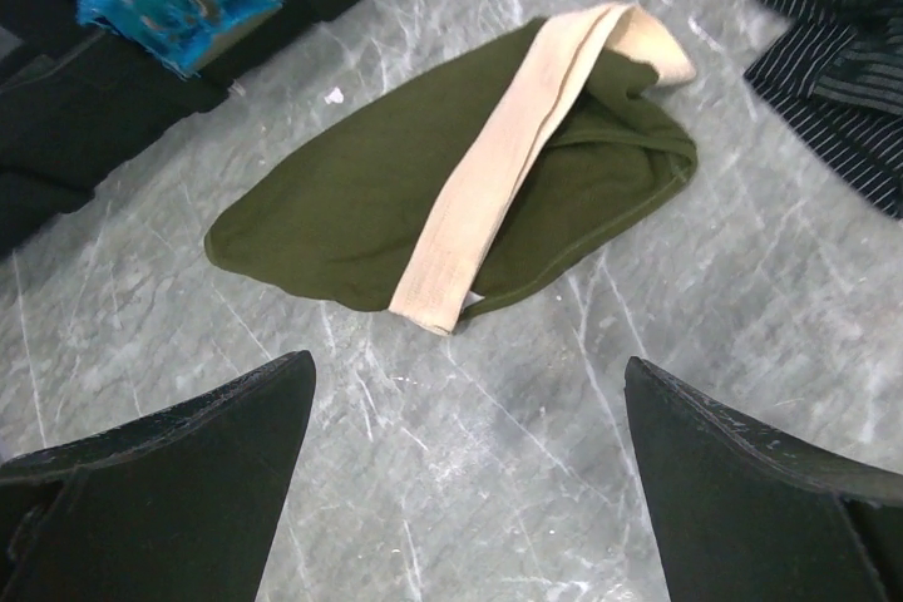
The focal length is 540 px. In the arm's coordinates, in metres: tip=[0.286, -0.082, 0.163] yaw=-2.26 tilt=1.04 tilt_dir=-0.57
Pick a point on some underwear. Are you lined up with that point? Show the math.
Underwear: pixel (901, 113)
Going straight down, the gripper lands at: (537, 374)
Error right in the picture ~ 0.181 m
Error up in the picture ~ 0.126 m
Picture right, in the arm's axes = (cos(yaw), sin(yaw)) = (cos(-2.26), sin(-2.26)) = (-0.636, -0.772)
Picture up, in the arm's axes = (-sin(yaw), cos(yaw)) = (0.772, -0.636)
Move = error right * picture right + error up * picture up = 0.181 * (-0.636, -0.772) + 0.126 * (0.772, -0.636) = (-0.018, -0.220) m
Goal = tip + move = (0.286, -0.082) + (-0.018, -0.220) = (0.268, -0.302) m
Length of the move = sqrt((-0.018)**2 + (-0.220)**2) = 0.221 m
Lined up (within 0.02 m)? 0.221 >= 0.02, so no
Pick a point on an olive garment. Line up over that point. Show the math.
Olive garment: pixel (336, 213)
Going straight down, the gripper lands at: (537, 374)
Error right in the picture ~ -0.105 m
Error up in the picture ~ 0.086 m
Picture right, in the arm's axes = (cos(yaw), sin(yaw)) = (cos(-2.26), sin(-2.26)) = (-0.636, -0.772)
Picture up, in the arm's axes = (-sin(yaw), cos(yaw)) = (0.772, -0.636)
Move = error right * picture right + error up * picture up = -0.105 * (-0.636, -0.772) + 0.086 * (0.772, -0.636) = (0.133, 0.026) m
Goal = tip + move = (0.286, -0.082) + (0.133, 0.026) = (0.419, -0.056) m
Length of the move = sqrt(0.133**2 + 0.026**2) = 0.136 m
Lined up before moving (within 0.02 m)? 0.136 >= 0.02, so no
